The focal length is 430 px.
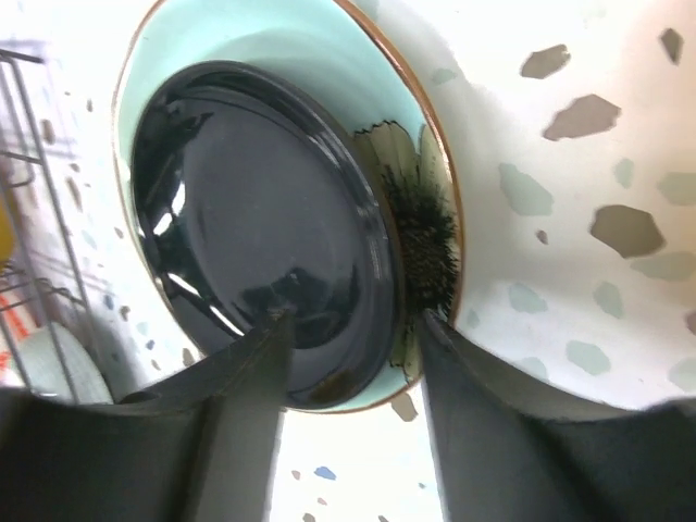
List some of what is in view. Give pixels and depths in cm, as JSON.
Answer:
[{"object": "patterned plate", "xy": [419, 207], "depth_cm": 15.4}, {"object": "black plate", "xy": [250, 218], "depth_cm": 19.0}]

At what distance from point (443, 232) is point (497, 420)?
87mm

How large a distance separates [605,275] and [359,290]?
86 millimetres

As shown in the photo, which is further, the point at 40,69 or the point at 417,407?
the point at 40,69

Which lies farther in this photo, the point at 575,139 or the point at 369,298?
the point at 369,298

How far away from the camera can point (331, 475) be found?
27.1cm

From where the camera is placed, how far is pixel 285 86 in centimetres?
14.2

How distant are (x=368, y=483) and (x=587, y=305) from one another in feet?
0.57

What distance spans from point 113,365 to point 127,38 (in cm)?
29.1

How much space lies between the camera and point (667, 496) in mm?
35

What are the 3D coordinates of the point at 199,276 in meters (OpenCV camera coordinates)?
(-0.082, 0.005, 0.222)

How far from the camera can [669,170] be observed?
12.3cm

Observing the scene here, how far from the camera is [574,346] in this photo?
0.515ft

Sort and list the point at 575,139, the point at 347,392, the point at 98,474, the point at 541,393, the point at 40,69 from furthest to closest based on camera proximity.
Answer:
the point at 40,69 > the point at 347,392 > the point at 575,139 > the point at 541,393 > the point at 98,474

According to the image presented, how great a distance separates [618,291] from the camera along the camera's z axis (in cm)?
14.2

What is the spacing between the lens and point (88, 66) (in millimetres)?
248

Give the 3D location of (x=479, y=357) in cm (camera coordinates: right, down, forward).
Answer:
(2.8, 2.1, 9.9)

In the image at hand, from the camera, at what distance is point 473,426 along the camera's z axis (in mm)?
78
